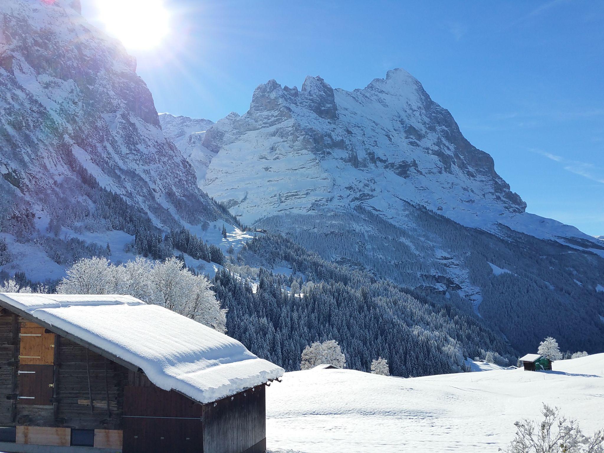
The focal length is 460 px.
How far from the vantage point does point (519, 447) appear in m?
11.8

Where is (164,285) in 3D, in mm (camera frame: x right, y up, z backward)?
(-16962, -7202, -57094)

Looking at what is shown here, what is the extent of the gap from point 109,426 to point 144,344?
3.48 meters

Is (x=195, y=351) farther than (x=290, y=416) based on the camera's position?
No

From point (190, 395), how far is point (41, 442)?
7.47 metres

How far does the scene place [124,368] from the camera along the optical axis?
16.9 metres

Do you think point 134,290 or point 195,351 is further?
point 134,290

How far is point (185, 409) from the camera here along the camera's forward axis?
16.0m

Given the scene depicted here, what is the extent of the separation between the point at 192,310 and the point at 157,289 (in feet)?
16.2

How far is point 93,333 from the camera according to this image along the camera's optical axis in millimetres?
15938

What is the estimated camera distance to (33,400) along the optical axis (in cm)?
1758

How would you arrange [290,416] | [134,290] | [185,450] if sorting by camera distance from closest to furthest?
[185,450] < [290,416] < [134,290]

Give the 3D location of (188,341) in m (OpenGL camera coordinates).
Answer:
(-4.51, -4.59, -18.50)

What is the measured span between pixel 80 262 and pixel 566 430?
57.3 m

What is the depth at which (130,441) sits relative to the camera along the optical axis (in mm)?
16469

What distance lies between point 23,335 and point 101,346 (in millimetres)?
4631

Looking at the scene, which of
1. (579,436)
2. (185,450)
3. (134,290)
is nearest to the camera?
(579,436)

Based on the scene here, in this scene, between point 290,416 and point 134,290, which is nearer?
point 290,416

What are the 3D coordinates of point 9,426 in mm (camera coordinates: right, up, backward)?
(-11136, -7624, -17656)

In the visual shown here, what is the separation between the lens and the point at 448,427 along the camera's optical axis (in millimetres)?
27562

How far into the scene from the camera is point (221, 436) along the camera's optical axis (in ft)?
55.6

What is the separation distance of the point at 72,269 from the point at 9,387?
42.2 metres

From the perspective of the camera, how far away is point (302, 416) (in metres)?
30.1
